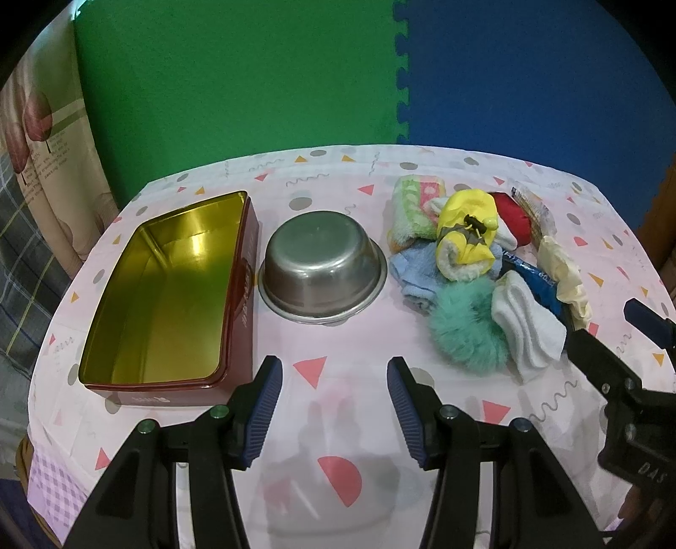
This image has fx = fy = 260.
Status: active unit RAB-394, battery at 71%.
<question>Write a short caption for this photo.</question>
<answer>Tin, bowl and soft items before grippers</answer>
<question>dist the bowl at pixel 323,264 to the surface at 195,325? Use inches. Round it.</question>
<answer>Close to 6 inches.</answer>
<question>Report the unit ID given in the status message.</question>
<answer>The unit ID is RAB-394.</answer>
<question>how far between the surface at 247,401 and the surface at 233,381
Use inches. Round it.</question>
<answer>4 inches</answer>
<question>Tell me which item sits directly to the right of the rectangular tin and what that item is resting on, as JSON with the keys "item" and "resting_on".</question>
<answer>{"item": "metal bowl", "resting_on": "table"}</answer>
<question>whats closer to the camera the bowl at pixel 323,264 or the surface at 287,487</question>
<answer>The surface at 287,487 is closest.</answer>
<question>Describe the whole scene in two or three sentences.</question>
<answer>A table with a patterned pale cloth holds an open rectangular tin with a gold interior, an upside-down metal bowl and a pile of mixed soft items and wrappers. Green and blue panels stand behind the table. Black gripper fingers reach in from the bottom and right edges.</answer>
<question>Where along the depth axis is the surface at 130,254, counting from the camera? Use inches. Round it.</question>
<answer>Close to 10 inches.</answer>
